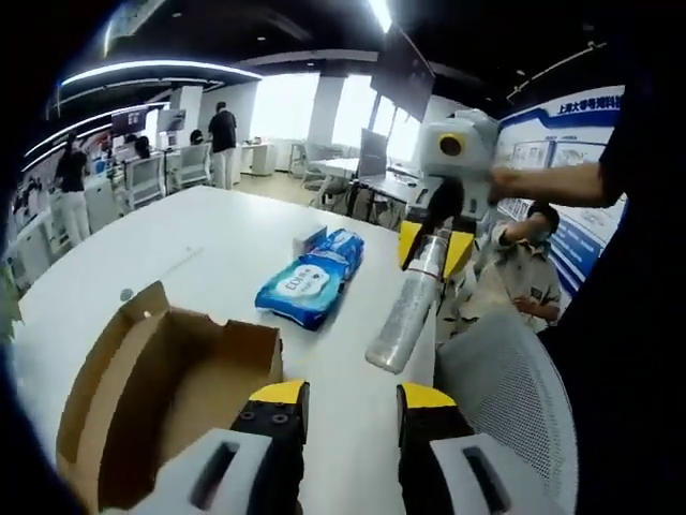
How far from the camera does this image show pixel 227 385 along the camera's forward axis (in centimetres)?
23.8

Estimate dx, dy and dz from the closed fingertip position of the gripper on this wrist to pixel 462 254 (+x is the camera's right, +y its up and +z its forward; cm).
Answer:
(9.2, 6.9, 4.5)

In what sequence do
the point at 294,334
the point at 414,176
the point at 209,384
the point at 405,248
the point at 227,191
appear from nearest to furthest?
the point at 405,248 < the point at 209,384 < the point at 294,334 < the point at 227,191 < the point at 414,176

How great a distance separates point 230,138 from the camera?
230.1cm

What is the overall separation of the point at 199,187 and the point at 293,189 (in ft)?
8.632

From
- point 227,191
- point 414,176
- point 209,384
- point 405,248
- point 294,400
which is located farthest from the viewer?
point 414,176

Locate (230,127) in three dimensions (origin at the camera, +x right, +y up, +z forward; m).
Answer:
(-1.644, 2.027, 2.205)

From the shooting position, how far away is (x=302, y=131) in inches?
147.09

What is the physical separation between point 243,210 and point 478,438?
825mm

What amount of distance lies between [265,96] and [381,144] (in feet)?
14.426

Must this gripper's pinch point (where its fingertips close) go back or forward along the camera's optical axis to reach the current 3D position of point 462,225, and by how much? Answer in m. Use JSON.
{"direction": "forward", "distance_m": 0.060}

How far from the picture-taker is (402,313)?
15.3 cm

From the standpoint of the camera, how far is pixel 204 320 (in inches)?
8.58

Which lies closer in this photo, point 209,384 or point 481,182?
point 481,182

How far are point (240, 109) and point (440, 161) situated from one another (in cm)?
529.2

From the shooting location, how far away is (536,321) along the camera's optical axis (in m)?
0.808

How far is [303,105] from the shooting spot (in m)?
3.436

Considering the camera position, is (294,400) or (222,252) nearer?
(294,400)

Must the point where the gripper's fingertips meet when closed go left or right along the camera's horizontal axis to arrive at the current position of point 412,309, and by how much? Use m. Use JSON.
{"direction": "right", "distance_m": 0.044}

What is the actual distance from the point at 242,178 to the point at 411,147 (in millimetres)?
3143

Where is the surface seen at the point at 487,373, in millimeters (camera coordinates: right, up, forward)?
(190, -136, 258)

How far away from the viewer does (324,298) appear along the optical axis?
36.7 centimetres

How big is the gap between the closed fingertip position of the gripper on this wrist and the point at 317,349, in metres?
0.217

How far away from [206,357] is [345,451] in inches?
8.70

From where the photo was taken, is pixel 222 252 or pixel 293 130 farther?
pixel 293 130

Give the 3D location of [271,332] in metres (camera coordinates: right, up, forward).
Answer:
(-0.088, -0.059, 0.229)

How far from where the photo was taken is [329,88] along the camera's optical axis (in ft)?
10.415
